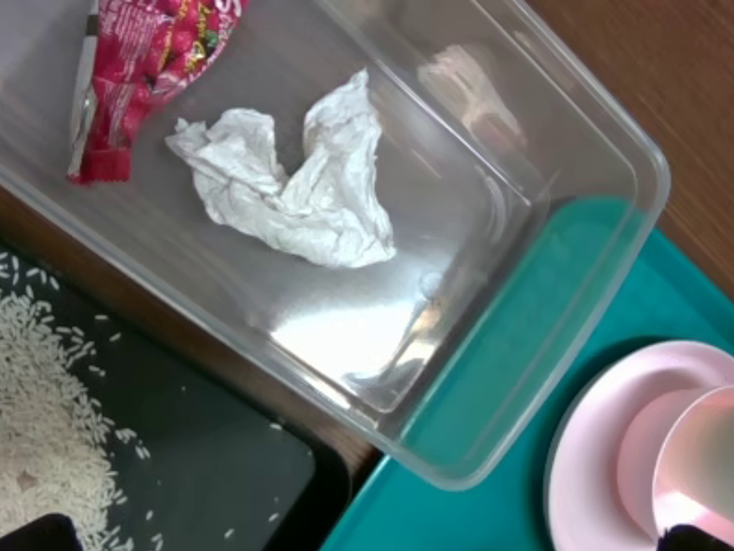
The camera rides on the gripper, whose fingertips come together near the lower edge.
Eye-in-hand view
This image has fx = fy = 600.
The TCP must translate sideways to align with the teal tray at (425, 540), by 3.3 centimeters to the right.
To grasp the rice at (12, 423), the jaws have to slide left.
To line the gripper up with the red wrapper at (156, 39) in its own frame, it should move 9.9 centimeters to the left and 7.3 centimeters up.
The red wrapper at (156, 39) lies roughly 26.8 centimeters from the fingertips.
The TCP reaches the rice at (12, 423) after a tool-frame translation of 17.5 centimeters to the left, 9.5 centimeters down and 17.3 centimeters forward.
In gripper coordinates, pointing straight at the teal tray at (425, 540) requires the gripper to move down.
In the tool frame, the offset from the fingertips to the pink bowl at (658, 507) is 17.4 centimeters to the right, 18.0 centimeters down and 20.9 centimeters forward.
